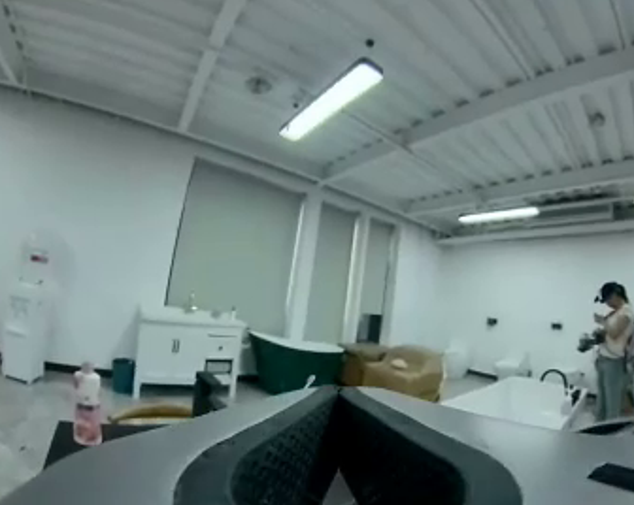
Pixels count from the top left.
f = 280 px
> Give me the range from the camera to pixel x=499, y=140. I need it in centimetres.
About 238.3 cm from the camera.
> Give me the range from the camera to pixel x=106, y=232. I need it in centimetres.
About 249.0 cm from the camera.
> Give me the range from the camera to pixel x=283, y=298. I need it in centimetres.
About 361.8 cm from the camera.
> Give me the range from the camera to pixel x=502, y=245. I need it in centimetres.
About 429.7 cm from the camera.
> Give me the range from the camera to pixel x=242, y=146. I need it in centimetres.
About 308.8 cm from the camera.
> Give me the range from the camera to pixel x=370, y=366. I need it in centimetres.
About 297.4 cm from the camera.
